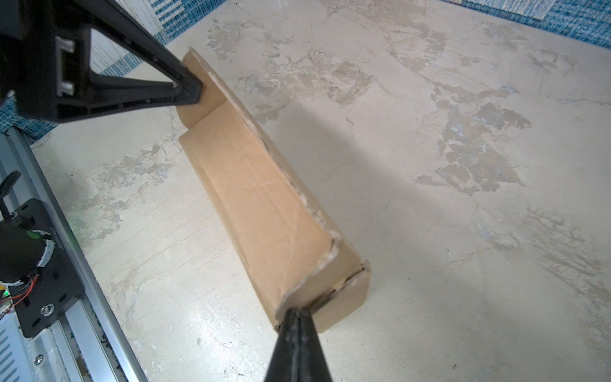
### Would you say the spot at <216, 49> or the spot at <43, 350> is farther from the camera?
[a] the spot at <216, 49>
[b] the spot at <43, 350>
[a]

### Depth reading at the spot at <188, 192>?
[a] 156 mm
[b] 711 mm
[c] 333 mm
[c]

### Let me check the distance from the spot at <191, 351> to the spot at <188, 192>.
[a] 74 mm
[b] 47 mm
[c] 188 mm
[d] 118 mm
[c]

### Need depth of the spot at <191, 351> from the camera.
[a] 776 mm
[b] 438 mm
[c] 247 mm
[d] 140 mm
[c]

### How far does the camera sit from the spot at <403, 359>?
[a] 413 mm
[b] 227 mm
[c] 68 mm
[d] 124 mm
[b]

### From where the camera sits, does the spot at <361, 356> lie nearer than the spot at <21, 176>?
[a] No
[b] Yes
[b]

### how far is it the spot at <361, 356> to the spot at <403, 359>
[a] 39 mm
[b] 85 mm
[a]

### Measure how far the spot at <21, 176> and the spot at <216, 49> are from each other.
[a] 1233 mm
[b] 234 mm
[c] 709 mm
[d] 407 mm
[d]

